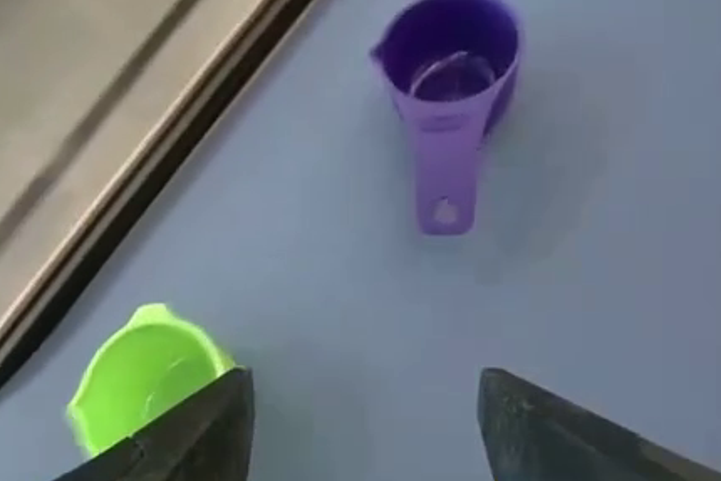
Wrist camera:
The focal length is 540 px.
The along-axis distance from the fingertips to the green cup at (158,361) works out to 170 mm.
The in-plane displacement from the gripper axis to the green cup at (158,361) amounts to 98 mm to the left and 79 mm down.
